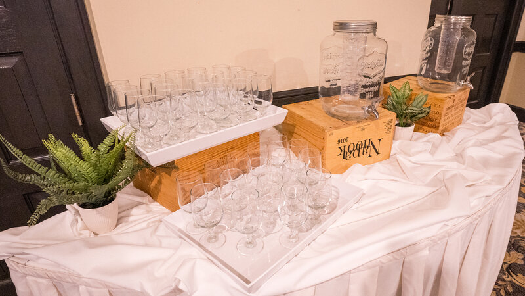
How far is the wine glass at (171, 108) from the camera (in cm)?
103.9
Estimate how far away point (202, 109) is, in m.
1.136
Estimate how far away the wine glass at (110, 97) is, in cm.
107.2
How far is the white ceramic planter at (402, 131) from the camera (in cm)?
148.0
